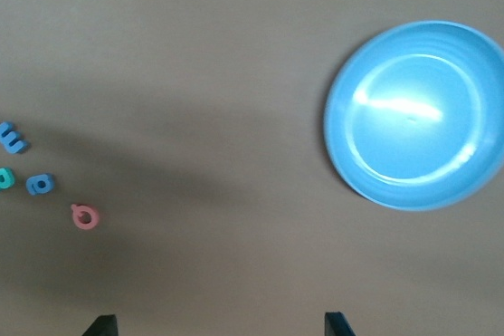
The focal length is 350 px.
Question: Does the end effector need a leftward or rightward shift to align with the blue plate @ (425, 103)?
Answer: right

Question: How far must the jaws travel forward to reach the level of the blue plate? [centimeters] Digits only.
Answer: 23

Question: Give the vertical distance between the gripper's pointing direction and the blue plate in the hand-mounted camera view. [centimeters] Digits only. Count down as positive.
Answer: -13

